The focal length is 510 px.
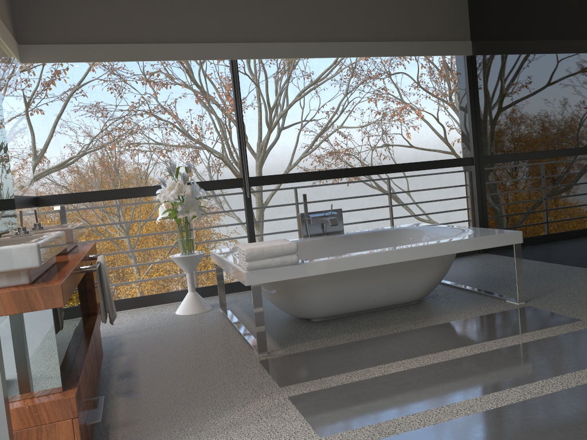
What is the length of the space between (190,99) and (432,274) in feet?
13.6

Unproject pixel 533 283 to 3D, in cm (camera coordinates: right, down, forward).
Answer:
(192, 55, 407)

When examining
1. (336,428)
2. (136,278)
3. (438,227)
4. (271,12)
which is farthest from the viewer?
(136,278)

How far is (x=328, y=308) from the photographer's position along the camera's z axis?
3.44 m

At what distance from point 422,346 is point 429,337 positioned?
0.17 metres

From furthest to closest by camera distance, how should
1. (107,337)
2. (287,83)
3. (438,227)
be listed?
(287,83) → (438,227) → (107,337)

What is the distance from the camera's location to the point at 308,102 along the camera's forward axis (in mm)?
6757

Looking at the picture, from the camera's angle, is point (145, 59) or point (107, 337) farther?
point (145, 59)

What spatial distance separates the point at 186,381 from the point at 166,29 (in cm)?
320

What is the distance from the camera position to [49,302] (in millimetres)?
1758

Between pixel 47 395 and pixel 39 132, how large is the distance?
5.31 m

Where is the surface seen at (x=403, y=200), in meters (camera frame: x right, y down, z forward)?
(1.53, -0.20, 7.08)

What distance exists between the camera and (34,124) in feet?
21.0

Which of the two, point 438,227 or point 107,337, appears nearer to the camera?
point 107,337

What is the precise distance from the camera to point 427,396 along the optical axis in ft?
7.24

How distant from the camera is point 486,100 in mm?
5393

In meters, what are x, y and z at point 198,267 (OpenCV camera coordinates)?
(-6.70, 3.74, 35.88)

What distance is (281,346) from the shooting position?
10.1 ft

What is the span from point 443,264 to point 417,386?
1442 mm

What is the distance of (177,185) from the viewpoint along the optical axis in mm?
4087

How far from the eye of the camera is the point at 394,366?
259cm

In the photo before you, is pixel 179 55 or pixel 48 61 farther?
pixel 179 55

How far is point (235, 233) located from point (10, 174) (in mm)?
3163
